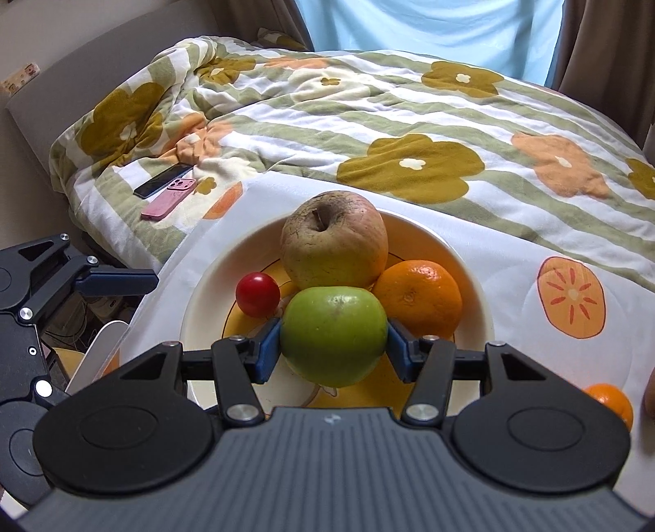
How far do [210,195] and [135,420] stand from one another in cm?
61.5

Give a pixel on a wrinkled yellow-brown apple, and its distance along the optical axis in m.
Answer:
(334, 242), 0.174 m

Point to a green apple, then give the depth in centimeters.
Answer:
(334, 336), 11.8 centimeters

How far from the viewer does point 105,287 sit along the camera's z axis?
5.52 inches

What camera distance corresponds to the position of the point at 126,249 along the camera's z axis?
555 mm

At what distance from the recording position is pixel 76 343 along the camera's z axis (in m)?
0.898

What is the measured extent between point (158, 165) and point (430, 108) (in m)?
0.749

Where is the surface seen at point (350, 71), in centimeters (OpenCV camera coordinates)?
(6.7, -60.6, 89.5)

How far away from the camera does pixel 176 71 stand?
700 mm

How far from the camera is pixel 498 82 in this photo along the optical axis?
79.0 cm

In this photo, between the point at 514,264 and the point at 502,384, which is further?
the point at 514,264

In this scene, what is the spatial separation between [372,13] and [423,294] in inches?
57.52

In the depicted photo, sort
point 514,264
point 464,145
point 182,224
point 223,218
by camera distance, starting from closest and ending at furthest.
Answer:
point 514,264
point 223,218
point 182,224
point 464,145

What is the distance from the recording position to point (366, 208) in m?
0.188

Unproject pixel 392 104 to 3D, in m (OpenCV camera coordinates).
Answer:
(0.175, -0.419, 0.779)

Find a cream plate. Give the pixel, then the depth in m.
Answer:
[197,311], 0.193 m

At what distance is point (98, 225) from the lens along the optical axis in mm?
585

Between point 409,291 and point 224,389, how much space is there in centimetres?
12.4

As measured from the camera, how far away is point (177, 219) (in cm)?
55.3

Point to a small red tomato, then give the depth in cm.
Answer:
[257, 295], 19.7 cm

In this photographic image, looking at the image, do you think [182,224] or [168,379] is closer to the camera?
[168,379]
